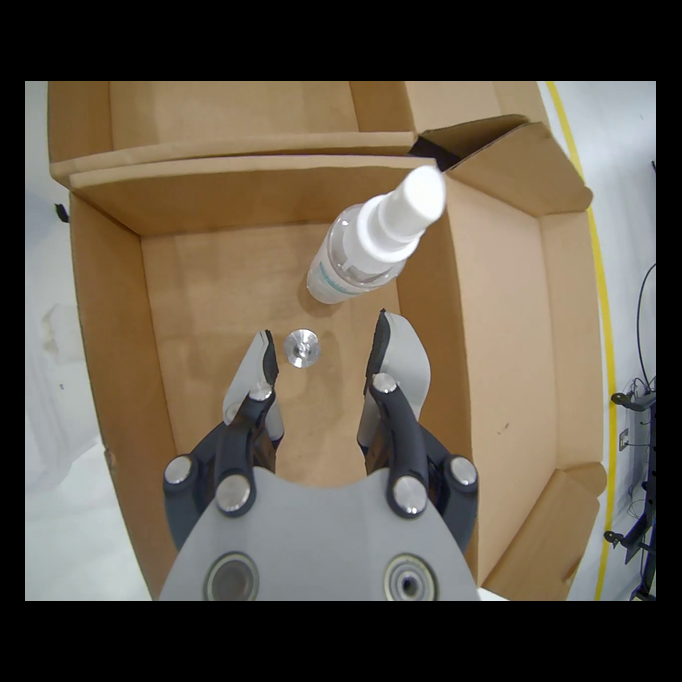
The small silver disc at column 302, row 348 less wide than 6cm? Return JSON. {"answer": true}
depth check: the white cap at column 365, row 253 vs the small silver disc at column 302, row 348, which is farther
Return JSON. {"answer": "small silver disc"}
